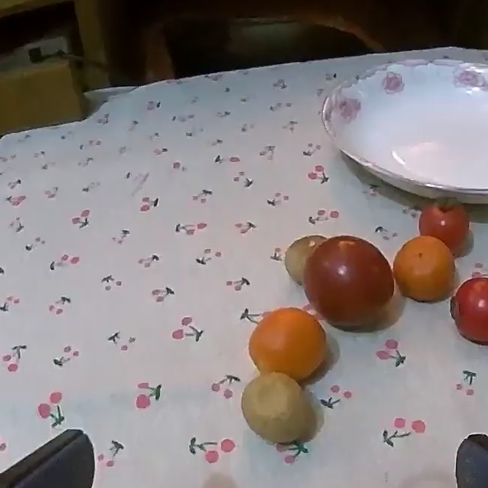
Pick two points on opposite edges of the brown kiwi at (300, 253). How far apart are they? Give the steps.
Real span ≈ 2.3 cm
Edge pixels: (289, 275), (310, 235)
Span in pixels = √((310 − 289)² + (275 − 235)²) = 45 px
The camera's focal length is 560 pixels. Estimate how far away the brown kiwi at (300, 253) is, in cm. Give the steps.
Distance from the camera = focal length × real span / span in pixels = 560 × 2.3 / 45 = 28.6 cm
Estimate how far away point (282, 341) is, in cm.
23.0
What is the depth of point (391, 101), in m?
0.391
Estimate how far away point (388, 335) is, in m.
0.258
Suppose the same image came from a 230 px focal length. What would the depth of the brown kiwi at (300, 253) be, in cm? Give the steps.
Distance from the camera = focal length × real span / span in pixels = 230 × 2.3 / 45 = 11.8 cm
